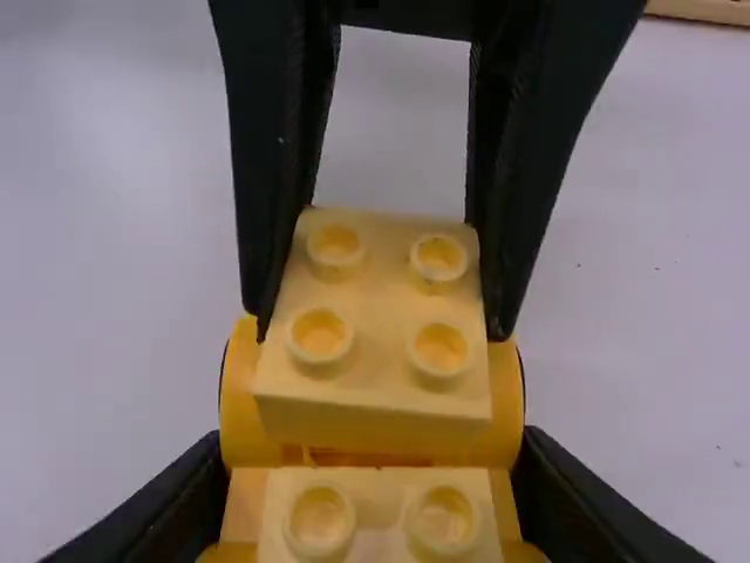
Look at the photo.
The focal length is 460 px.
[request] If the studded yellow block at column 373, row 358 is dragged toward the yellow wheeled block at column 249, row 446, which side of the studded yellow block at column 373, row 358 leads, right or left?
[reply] Left
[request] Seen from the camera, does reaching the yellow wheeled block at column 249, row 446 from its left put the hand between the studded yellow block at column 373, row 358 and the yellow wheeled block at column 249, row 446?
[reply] No
